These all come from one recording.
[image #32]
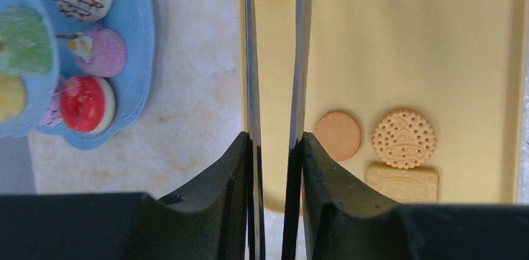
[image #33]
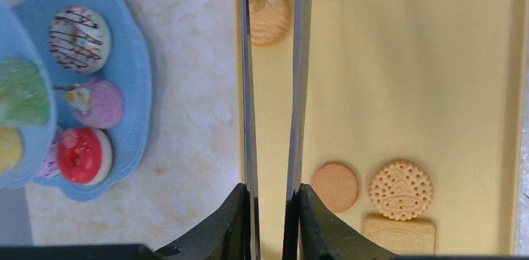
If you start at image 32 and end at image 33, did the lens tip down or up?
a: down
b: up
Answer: b
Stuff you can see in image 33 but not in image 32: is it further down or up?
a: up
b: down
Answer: a
